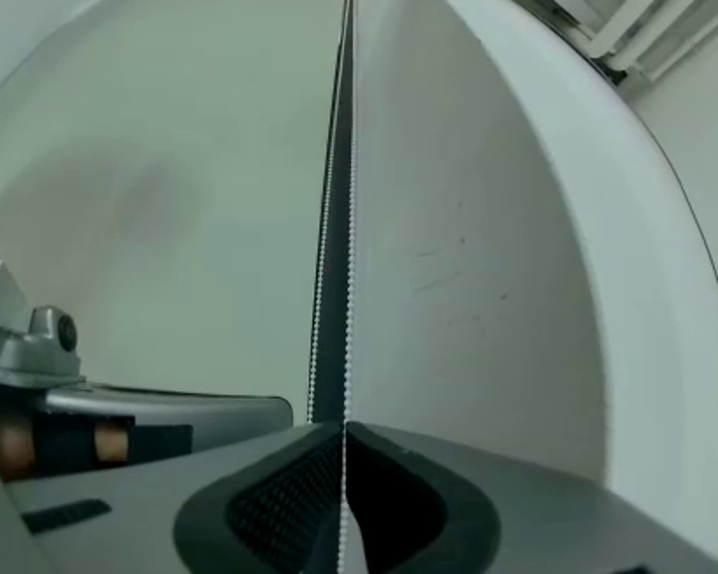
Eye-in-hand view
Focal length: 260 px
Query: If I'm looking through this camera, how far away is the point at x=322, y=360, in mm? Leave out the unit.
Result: 241
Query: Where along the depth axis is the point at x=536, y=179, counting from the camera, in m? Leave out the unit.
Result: 0.070
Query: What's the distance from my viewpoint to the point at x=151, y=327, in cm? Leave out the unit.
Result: 19.6
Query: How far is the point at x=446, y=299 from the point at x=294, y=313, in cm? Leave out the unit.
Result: 16.0
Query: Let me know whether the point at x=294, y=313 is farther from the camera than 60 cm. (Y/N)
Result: N
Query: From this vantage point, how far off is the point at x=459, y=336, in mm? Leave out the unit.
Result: 113
